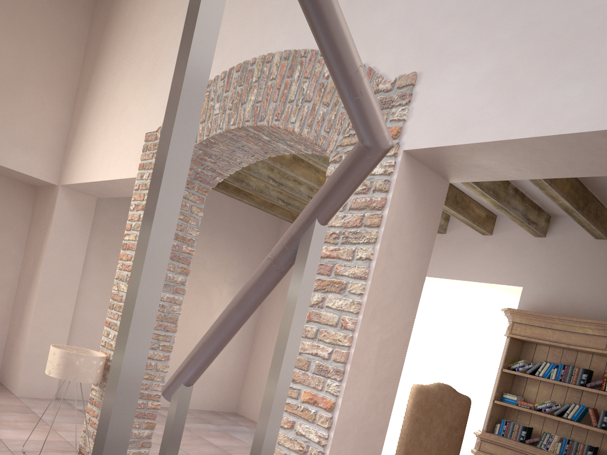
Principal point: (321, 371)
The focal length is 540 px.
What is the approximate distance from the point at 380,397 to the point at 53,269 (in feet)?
14.7

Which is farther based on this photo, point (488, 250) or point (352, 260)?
point (488, 250)

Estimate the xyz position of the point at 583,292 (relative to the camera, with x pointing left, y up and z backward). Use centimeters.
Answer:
(-222, 67, -456)

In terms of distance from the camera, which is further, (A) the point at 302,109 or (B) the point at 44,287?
(B) the point at 44,287

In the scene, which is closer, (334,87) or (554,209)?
(334,87)

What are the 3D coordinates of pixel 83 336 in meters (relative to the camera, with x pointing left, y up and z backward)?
(2.68, 0.39, -6.05)

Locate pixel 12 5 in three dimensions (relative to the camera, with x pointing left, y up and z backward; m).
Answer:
(2.86, 3.39, -4.98)

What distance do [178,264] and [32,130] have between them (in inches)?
103

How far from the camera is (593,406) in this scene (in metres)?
4.36

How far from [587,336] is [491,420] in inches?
41.5

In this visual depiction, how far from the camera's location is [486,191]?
4064 mm

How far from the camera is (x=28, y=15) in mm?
5078

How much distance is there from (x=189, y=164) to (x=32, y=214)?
6.39m

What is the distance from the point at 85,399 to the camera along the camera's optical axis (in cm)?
622

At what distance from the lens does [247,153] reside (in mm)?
3657

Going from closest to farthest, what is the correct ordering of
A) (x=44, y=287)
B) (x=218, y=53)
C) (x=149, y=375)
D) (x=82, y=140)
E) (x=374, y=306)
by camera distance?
1. (x=374, y=306)
2. (x=218, y=53)
3. (x=149, y=375)
4. (x=82, y=140)
5. (x=44, y=287)

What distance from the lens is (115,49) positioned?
192 inches

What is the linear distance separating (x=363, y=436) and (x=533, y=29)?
5.84ft

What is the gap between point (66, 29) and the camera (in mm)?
5311

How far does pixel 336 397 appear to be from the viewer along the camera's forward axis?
2437 millimetres

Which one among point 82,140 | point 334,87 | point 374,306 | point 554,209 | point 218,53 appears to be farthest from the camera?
point 82,140

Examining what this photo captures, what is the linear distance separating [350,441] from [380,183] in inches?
46.3

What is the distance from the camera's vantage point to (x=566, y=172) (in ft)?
7.08
